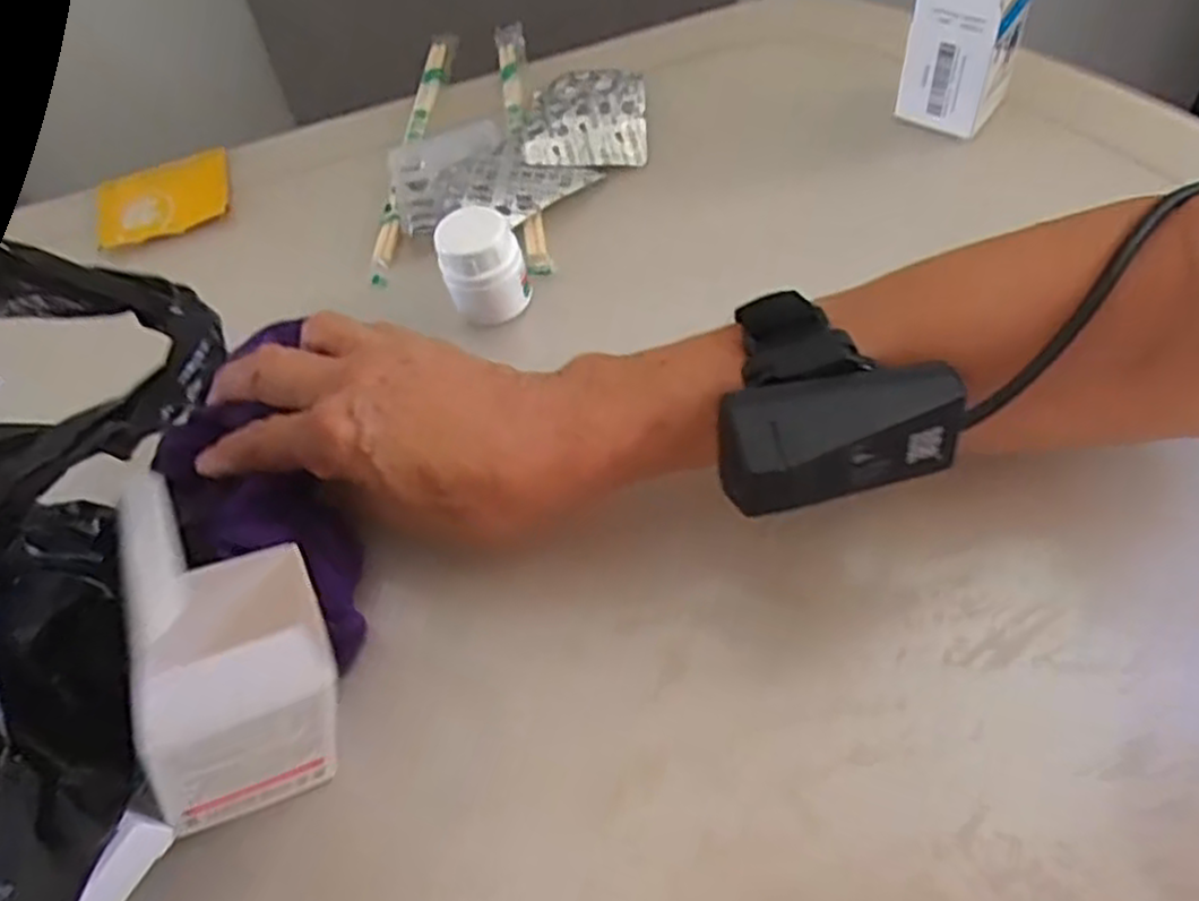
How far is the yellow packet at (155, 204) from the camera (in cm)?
47.6
